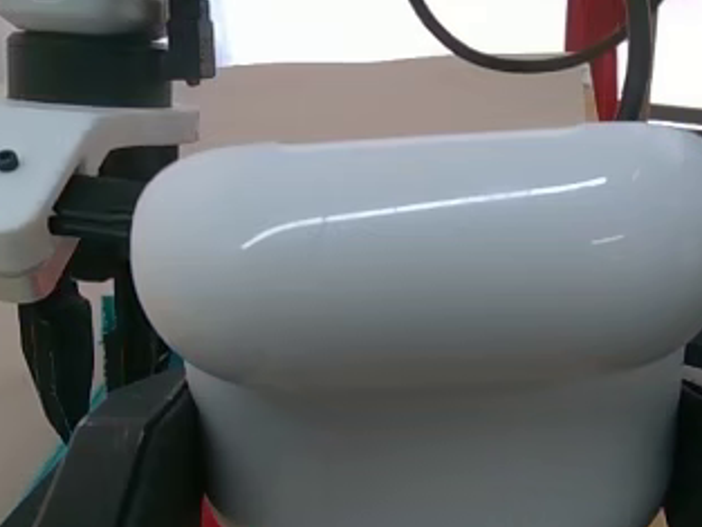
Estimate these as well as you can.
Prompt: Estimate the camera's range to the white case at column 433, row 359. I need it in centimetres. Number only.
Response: 7.5

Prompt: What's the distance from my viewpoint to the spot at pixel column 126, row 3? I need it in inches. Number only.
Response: 9.8

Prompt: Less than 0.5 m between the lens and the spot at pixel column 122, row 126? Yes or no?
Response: Yes

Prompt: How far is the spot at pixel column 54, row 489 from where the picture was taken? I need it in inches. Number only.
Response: 2.8

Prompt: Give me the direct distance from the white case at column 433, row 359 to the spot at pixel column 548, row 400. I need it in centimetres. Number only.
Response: 1.5

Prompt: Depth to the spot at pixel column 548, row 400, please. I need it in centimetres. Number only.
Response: 8.3

